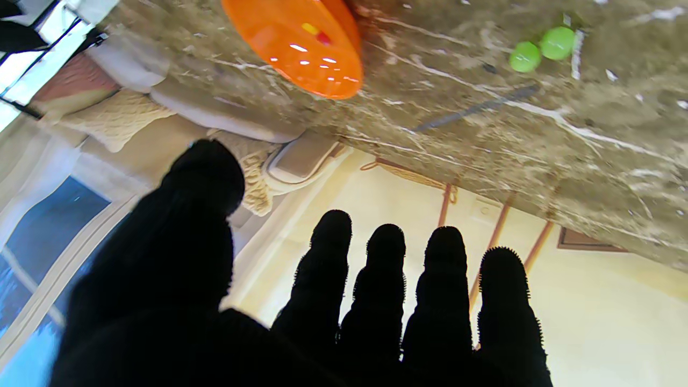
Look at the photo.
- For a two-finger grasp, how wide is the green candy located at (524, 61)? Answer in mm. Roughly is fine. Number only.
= 22
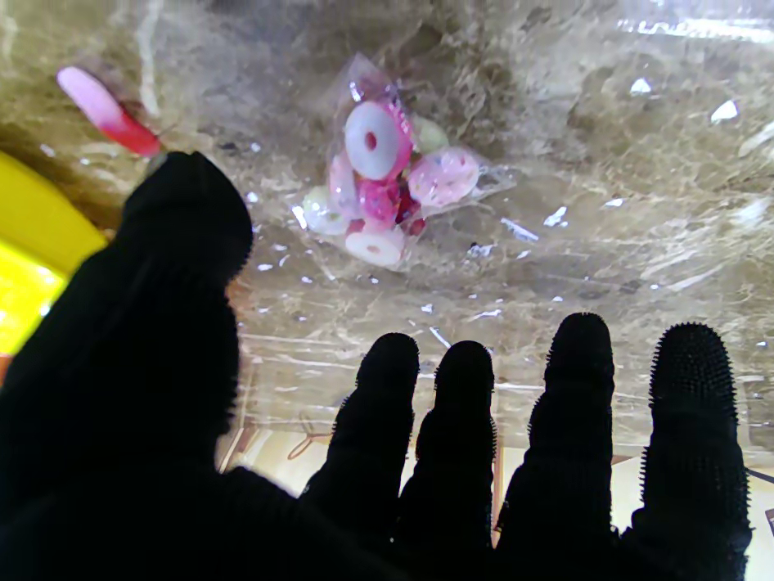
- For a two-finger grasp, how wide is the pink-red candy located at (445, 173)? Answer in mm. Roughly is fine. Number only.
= 25
